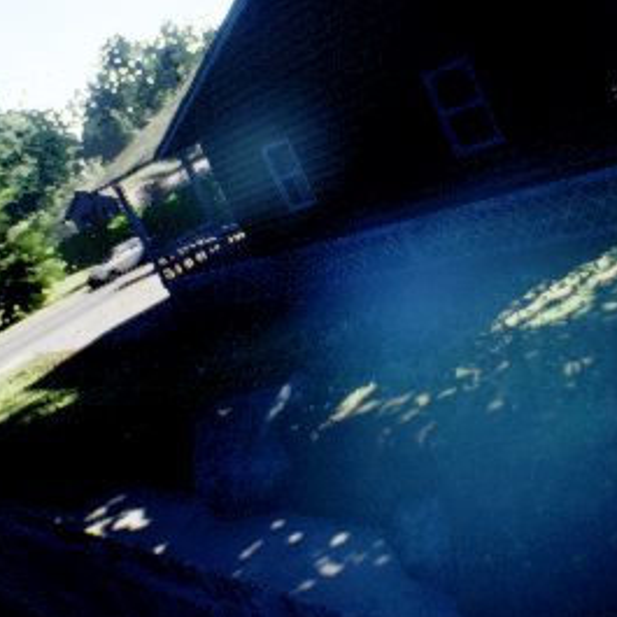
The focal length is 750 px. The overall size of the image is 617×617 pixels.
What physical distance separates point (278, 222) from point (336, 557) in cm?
974

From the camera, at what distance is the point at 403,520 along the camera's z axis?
8538mm

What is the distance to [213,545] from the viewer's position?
10.8 metres

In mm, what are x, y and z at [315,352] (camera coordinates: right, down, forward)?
(140, 690, 13119)

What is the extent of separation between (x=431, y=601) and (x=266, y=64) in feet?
36.4

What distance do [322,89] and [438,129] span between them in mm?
2745

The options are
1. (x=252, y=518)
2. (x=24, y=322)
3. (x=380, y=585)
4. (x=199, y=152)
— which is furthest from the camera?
(x=199, y=152)

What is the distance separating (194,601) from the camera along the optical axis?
5799 millimetres

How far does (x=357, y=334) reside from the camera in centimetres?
1303

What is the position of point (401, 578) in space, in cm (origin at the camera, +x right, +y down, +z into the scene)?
(99, 277, 822)

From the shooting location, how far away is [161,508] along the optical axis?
1284 cm

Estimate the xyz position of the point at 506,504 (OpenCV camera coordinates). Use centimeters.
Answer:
(177, 169, 683)

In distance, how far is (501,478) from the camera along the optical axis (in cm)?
713

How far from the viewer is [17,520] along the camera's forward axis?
8692mm

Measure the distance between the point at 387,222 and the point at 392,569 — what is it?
8072 mm

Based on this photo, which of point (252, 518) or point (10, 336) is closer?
point (252, 518)

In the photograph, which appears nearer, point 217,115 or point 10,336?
point 217,115

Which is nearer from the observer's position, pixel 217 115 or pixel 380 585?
pixel 380 585

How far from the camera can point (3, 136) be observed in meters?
62.2

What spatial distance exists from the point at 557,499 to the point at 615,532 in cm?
71

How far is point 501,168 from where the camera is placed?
494 inches

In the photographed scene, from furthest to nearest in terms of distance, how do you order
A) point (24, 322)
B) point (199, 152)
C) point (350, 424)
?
1. point (199, 152)
2. point (24, 322)
3. point (350, 424)

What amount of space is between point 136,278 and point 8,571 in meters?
29.3
